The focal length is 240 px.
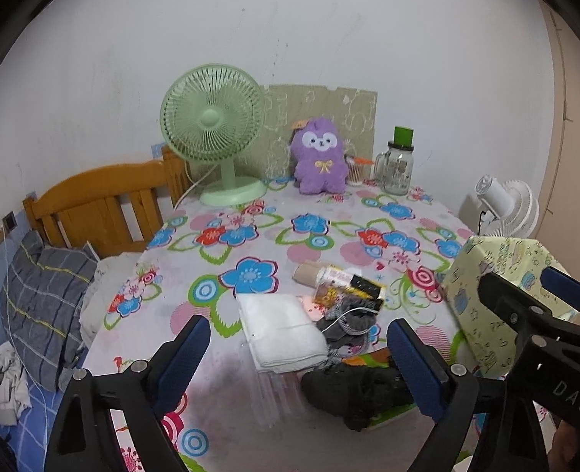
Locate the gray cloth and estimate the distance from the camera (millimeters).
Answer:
[346,323], 202 millimeters

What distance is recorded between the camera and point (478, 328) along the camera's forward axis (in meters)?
0.185

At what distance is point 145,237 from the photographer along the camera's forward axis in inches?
28.78

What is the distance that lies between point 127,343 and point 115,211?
2.125 feet

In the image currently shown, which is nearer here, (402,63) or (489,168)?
(402,63)

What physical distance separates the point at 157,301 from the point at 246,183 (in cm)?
39.2

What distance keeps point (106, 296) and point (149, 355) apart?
0.943 feet

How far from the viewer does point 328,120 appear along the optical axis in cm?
60.7

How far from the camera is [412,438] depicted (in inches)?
5.07

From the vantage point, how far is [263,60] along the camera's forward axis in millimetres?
515

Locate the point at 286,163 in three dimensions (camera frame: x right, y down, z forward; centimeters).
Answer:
(-1.2, -21.5, 68.0)

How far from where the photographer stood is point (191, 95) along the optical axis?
36.6cm

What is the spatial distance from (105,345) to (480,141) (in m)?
1.168

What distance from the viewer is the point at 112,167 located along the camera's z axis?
0.585 metres

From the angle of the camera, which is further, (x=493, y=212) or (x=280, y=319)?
(x=493, y=212)

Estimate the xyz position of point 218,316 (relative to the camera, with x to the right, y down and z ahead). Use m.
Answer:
(-0.087, 0.096, 0.266)

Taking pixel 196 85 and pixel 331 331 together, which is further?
pixel 196 85

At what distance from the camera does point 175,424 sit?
5.79 inches
